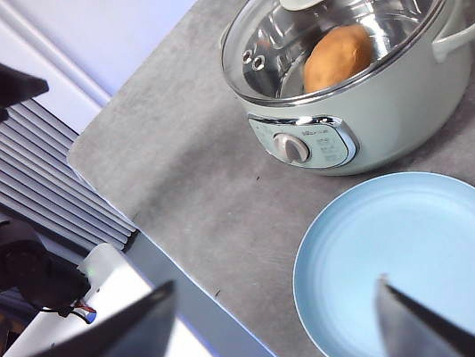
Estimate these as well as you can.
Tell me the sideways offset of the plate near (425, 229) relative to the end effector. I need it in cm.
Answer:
14.2 right
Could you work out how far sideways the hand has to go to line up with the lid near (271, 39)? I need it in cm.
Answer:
0.6 left
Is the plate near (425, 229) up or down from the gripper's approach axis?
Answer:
down
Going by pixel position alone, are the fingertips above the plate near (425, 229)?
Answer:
no
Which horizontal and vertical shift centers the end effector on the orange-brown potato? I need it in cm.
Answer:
6.9 right, 7.5 up
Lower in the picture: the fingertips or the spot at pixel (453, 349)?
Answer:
the spot at pixel (453, 349)
